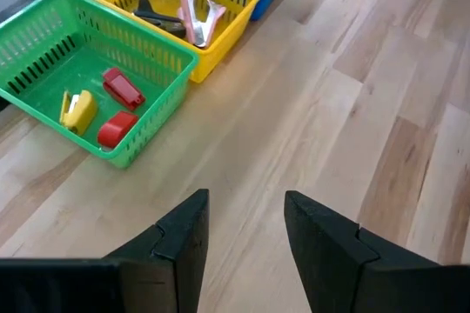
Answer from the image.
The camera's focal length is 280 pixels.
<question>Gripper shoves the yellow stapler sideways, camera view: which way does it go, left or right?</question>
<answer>left</answer>
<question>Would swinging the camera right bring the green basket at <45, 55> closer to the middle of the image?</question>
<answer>no</answer>
